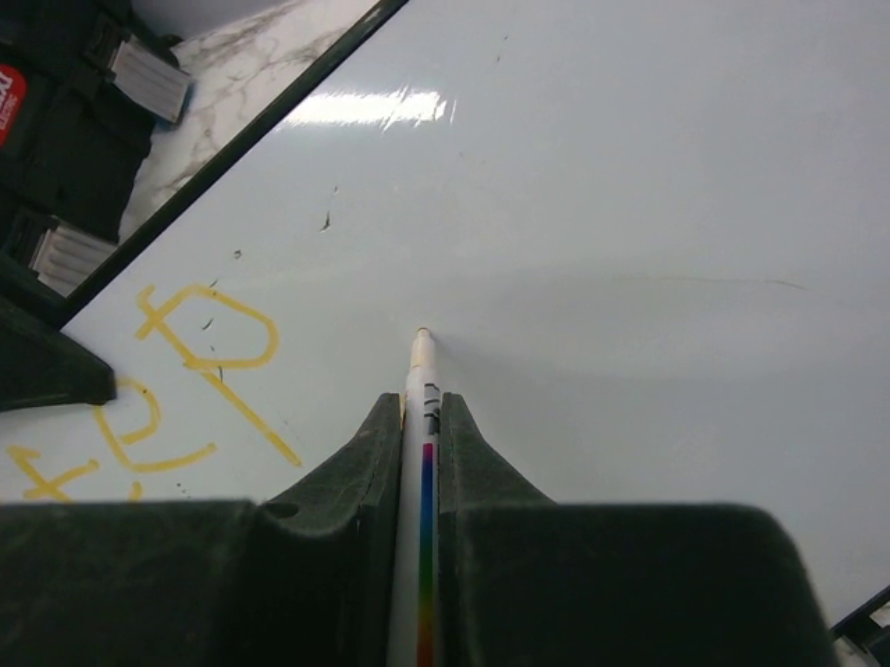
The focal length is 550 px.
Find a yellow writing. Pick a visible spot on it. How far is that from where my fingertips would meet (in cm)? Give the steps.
Where the fingertips would meet: at (426, 408), depth ≈ 14.9 cm
Yellow writing: at (205, 367), depth ≈ 18.7 cm
Ahead = object depth - fingertip depth = 18.7 - 14.9 = 3.8 cm
Right of the fingertips ≈ -7.8 cm
Down from the fingertips ≈ -0.9 cm
Straight-line distance = √(ahead² + right² + down²) = √(3.8² + (-7.8)² + (-0.9)²) = 8.7 cm
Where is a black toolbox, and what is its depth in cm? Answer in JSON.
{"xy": [75, 139], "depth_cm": 51.1}
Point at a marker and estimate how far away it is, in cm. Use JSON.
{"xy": [406, 607], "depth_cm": 8.7}
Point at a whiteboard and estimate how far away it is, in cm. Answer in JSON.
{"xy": [622, 200], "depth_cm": 20.1}
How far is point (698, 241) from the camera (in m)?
0.207
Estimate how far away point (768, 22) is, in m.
0.200
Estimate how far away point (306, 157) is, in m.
0.179
